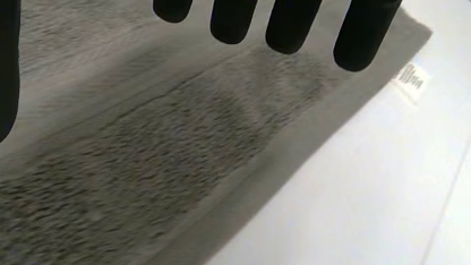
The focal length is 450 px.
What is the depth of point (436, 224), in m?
0.264
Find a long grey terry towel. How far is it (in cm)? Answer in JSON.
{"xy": [156, 131], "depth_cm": 20.6}
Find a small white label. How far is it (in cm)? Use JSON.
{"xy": [411, 80], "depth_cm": 33.6}
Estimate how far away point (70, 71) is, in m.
0.201
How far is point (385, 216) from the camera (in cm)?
24.6
